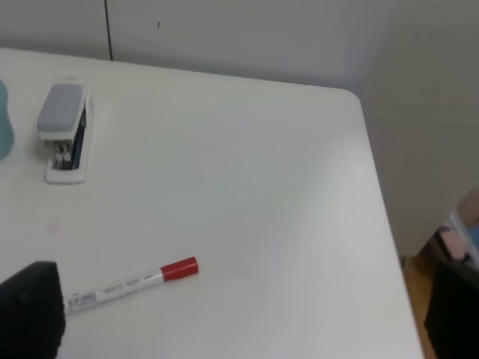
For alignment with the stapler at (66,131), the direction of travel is left.
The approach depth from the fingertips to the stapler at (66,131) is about three hundred ninety-seven millimetres.
